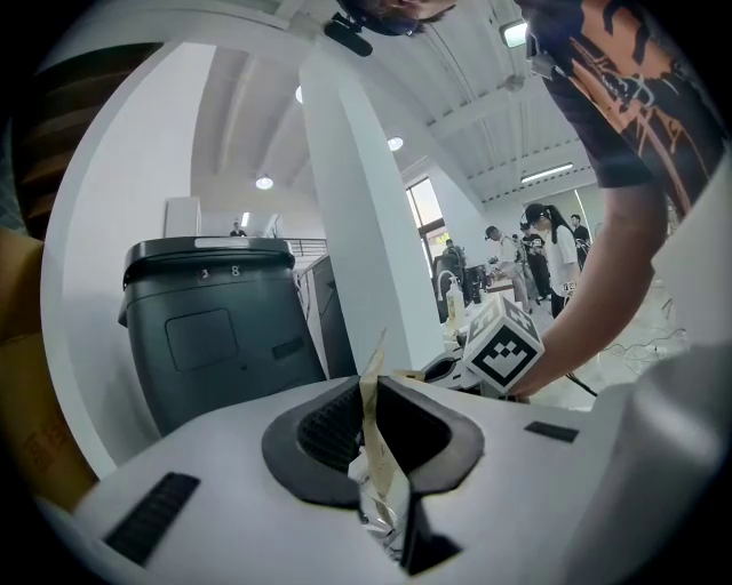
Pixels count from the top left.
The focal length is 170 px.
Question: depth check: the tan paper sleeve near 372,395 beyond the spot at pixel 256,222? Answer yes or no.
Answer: no

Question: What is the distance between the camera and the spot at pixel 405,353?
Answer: roughly 42.1 centimeters

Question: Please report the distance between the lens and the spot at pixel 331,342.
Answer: roughly 86.7 centimeters

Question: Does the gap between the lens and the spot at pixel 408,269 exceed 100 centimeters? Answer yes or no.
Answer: no

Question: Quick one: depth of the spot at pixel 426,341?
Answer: roughly 46.6 centimeters

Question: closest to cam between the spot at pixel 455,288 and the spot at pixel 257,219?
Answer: the spot at pixel 455,288

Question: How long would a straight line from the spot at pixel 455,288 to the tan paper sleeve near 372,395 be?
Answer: roughly 96.7 centimeters

